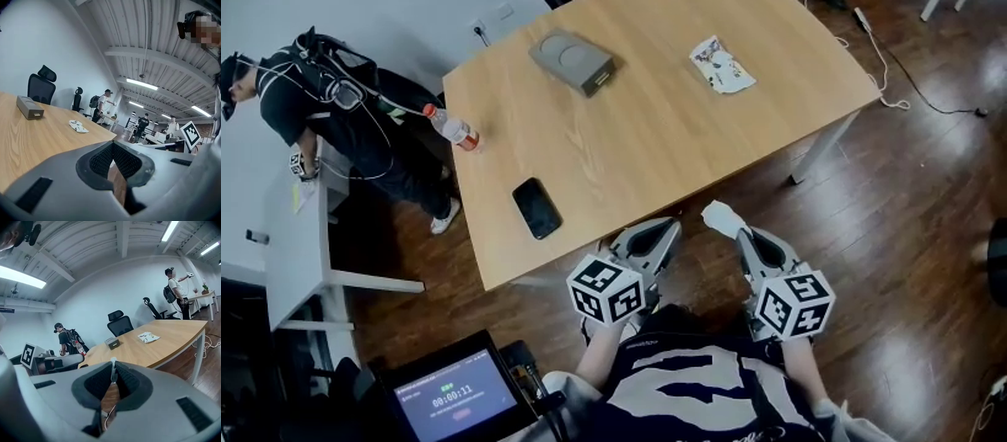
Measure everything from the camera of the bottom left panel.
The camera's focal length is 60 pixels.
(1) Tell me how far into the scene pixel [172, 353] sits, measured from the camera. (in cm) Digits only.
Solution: 22
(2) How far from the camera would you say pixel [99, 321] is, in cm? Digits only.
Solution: 180
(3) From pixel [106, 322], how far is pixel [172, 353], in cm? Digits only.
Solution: 166
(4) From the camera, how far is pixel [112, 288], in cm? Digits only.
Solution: 163
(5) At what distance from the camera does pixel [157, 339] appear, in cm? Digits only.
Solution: 40
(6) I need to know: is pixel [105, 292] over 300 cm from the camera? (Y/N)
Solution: N.
